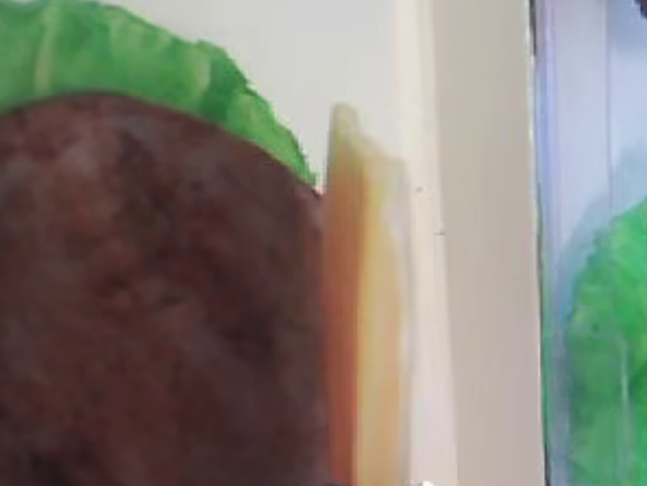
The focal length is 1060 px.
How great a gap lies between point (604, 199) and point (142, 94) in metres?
0.14

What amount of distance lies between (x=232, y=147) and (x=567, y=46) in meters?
0.12

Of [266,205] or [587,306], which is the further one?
[587,306]

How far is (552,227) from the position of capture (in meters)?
0.27

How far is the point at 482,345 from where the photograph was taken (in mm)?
269

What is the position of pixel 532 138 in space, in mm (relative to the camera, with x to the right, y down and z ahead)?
(49, -25, 250)

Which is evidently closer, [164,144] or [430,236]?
[164,144]

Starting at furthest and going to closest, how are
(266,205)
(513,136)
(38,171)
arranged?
(513,136), (266,205), (38,171)

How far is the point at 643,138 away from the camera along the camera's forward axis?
311mm

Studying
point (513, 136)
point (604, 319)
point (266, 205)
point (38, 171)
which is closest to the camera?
point (38, 171)

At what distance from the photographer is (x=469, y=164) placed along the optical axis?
0.26m

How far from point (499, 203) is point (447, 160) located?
17mm

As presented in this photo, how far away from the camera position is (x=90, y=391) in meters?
0.17

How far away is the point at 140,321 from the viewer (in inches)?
7.01

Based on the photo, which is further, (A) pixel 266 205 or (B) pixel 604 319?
(B) pixel 604 319

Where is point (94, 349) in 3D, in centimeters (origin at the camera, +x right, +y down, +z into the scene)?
(-3.7, 1.7, 17.5)

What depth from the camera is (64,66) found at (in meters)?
0.18

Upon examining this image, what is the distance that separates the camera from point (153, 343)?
0.18m

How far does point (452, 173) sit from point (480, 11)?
0.128 feet

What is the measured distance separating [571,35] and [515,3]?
1.28 inches

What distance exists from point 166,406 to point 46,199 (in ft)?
0.13

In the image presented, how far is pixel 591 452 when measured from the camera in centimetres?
28.3

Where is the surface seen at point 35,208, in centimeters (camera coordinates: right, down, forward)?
(-4.4, -0.5, 16.7)
